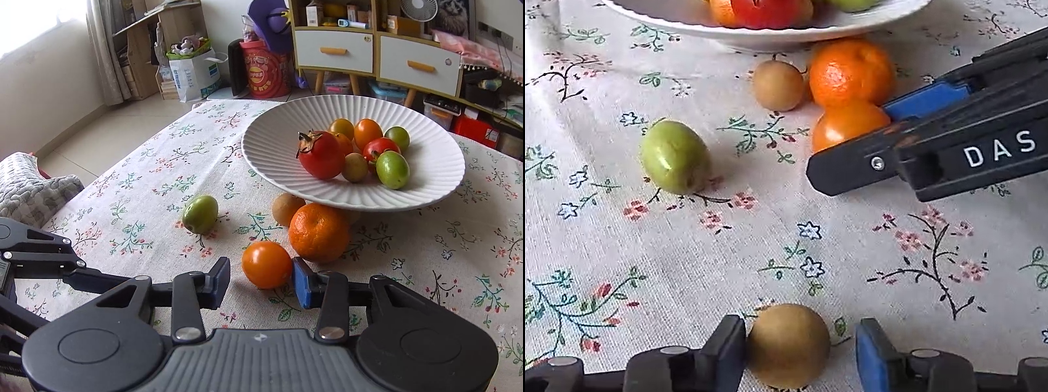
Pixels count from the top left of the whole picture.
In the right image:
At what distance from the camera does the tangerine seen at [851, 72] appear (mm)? 231 millimetres or so.
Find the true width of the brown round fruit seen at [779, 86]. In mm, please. 27 millimetres or so.
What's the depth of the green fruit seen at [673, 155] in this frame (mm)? Around 193 millimetres.
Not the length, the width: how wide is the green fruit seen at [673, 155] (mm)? It's about 33 millimetres across.
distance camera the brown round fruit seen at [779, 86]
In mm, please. Maybe 240 millimetres.
